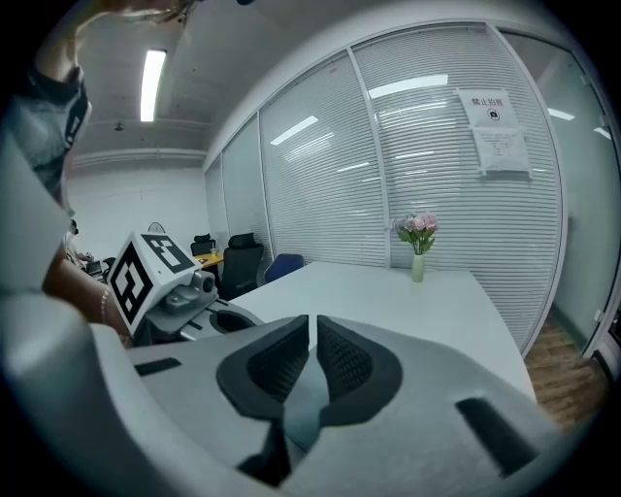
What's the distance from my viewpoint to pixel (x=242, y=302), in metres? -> 0.596 m
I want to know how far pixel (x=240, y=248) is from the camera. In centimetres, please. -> 152.8 cm
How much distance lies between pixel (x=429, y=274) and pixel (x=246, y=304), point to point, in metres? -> 0.882 m
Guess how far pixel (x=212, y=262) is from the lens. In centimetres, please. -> 151.9 cm
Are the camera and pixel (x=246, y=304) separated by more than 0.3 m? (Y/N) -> Y
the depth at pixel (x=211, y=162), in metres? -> 2.206 m
